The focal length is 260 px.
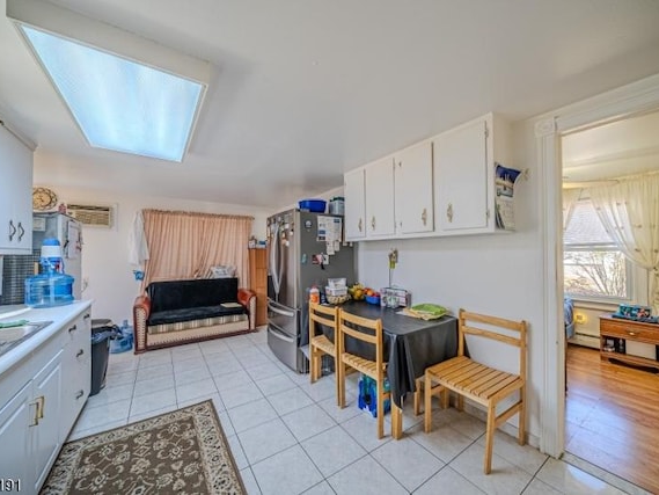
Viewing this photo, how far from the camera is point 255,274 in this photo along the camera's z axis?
4.85 metres

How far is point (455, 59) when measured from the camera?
1.22 metres

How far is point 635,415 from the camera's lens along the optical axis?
2.08 metres

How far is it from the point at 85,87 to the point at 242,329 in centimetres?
361

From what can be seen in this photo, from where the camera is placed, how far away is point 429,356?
1.94 meters

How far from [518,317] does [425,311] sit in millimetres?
658

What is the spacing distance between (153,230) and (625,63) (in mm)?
5272

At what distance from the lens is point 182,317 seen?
374 centimetres

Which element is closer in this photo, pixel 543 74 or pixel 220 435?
pixel 543 74

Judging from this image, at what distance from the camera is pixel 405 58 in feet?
4.00

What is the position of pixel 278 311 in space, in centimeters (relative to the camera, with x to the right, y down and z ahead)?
(-62, 78, 316)

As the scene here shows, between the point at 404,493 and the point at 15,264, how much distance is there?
336 centimetres

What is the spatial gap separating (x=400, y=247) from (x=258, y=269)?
2975 mm

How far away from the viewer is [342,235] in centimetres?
316

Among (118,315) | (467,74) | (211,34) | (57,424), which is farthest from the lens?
(118,315)

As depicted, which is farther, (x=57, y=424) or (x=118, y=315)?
(x=118, y=315)

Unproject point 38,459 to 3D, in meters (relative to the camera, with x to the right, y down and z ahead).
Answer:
(-1.51, 1.10, 1.35)

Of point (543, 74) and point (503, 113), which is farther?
point (503, 113)

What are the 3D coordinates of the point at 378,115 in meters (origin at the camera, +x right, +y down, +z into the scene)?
(0.33, -0.89, 1.76)

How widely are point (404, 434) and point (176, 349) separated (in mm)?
3180

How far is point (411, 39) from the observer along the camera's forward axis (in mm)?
1106

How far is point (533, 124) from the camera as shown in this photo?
1.79 m

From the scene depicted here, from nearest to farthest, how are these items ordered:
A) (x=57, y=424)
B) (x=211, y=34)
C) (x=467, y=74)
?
(x=211, y=34) < (x=467, y=74) < (x=57, y=424)
